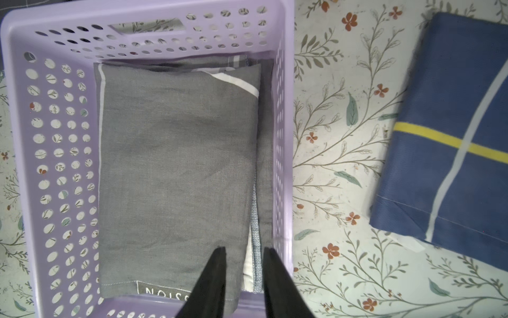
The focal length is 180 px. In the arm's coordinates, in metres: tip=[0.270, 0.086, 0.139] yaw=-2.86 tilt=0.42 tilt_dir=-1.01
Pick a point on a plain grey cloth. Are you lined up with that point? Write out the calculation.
Plain grey cloth: at (176, 165)
Where the gripper would land: (261, 195)
Gap right in the picture ≈ -0.088 m
Gap up in the picture ≈ 0.036 m
Picture right, in the arm's axes = (cos(yaw), sin(yaw)) = (cos(-2.86), sin(-2.86)) = (-0.961, -0.278)
Picture up, in the arm's axes = (-sin(yaw), cos(yaw)) = (0.278, -0.961)
Move = gap right × picture right + gap up × picture up = -0.088 × (-0.961, -0.278) + 0.036 × (0.278, -0.961) = (0.095, -0.010) m
Goal = tip + move = (0.270, 0.086) + (0.095, -0.010) = (0.365, 0.076) m
Length of the move = √(0.095² + (-0.010)²) = 0.096 m
Lined up (within 0.02 m)? 0.096 ≥ 0.02, so no
